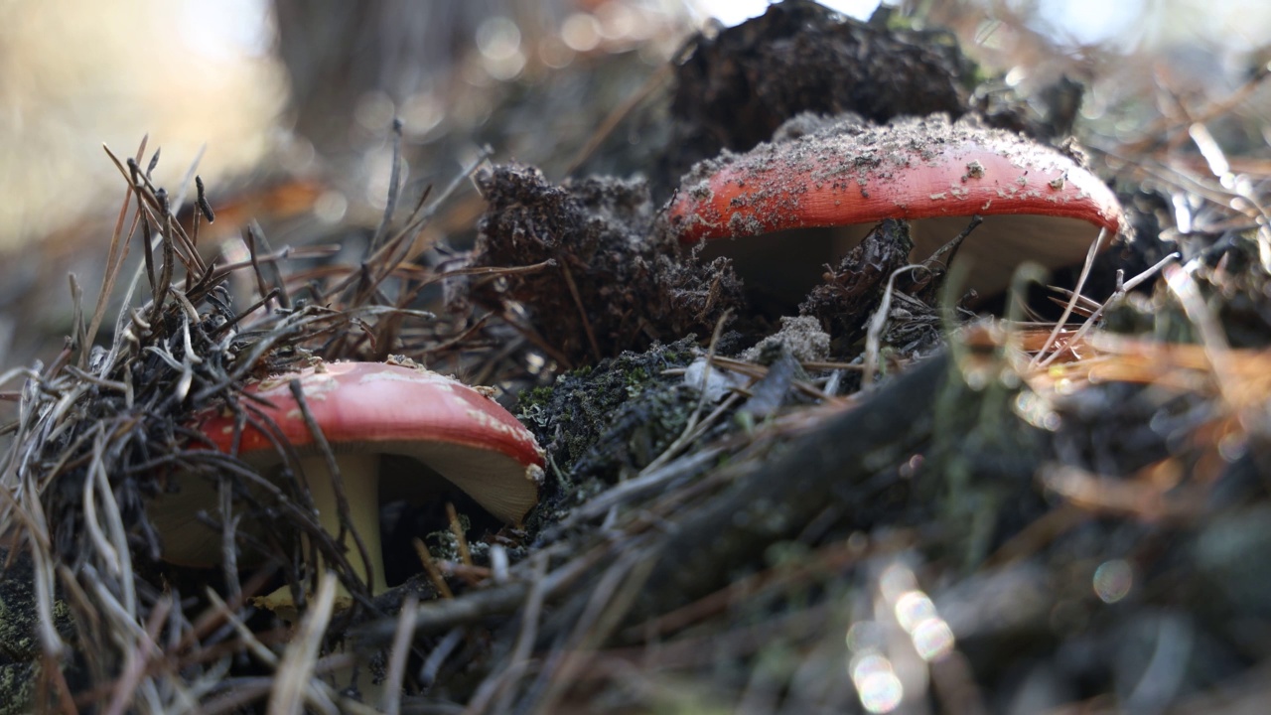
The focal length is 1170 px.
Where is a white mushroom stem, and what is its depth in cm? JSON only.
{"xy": [357, 519], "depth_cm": 25.1}
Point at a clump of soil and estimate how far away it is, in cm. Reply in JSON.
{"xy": [591, 266], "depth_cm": 30.9}
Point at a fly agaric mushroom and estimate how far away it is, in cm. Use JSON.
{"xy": [908, 189], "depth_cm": 25.5}
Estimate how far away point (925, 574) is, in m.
0.180
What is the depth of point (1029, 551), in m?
0.179
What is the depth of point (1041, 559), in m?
0.178
